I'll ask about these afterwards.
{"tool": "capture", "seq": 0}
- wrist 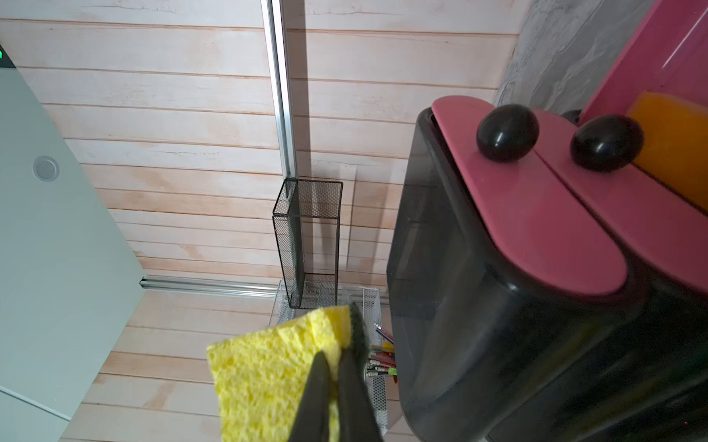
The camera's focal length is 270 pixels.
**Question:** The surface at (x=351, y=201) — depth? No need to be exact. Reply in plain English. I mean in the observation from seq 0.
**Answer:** About 69 cm from the camera.

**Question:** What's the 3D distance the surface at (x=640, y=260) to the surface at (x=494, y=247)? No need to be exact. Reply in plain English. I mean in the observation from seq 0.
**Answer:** Approximately 6 cm.

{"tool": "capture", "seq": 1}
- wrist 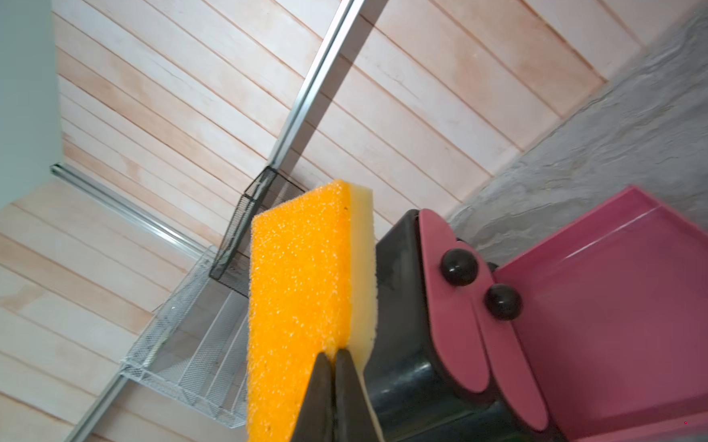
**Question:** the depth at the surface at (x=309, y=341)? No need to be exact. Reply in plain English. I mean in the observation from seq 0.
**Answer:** The depth is 10 cm.

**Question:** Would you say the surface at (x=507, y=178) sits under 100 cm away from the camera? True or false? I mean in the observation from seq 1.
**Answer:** true

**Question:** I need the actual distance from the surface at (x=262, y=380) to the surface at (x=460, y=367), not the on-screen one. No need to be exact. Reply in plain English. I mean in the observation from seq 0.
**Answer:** It's about 11 cm.

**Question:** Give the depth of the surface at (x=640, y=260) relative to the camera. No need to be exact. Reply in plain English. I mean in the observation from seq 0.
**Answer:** The depth is 12 cm.

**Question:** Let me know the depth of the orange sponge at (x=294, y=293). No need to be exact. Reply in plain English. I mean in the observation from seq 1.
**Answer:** About 12 cm from the camera.

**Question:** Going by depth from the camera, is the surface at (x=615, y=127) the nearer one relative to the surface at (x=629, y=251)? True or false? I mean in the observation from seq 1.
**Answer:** false

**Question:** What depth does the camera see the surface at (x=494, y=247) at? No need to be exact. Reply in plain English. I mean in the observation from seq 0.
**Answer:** I'd say 12 cm.

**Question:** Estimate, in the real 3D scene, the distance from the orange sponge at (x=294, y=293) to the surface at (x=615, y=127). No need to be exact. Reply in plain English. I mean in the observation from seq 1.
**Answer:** 47 cm or so.

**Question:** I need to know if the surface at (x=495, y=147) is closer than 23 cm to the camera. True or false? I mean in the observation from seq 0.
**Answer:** true

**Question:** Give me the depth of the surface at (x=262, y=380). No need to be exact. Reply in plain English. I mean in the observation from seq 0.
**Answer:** The surface at (x=262, y=380) sits about 10 cm away.

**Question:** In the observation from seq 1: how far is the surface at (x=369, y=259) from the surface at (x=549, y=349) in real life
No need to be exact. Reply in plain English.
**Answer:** I'd say 29 cm.

